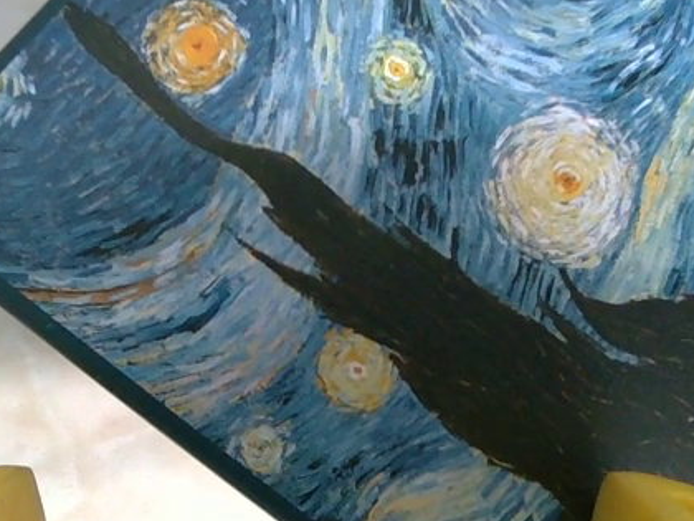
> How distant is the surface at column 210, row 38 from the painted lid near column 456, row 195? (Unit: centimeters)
3.9 cm
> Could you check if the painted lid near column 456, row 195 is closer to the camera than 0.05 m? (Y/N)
N
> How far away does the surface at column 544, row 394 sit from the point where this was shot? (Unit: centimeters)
9.3 cm
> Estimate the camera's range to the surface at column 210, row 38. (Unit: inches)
3.3 in
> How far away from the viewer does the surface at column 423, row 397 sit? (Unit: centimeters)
8.9 cm
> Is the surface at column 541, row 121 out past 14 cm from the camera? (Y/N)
N
